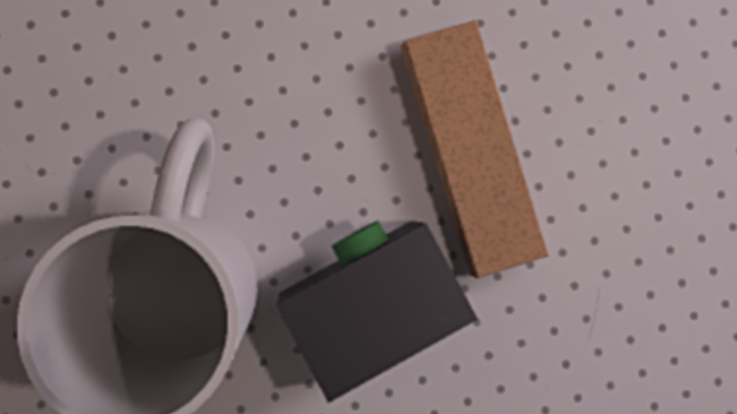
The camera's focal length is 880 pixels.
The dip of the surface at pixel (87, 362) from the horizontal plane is 90 degrees.
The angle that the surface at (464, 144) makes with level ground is 0 degrees.
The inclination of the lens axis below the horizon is 86 degrees.
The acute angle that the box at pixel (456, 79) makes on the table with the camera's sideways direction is 73 degrees.
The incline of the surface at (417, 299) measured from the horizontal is 0 degrees.
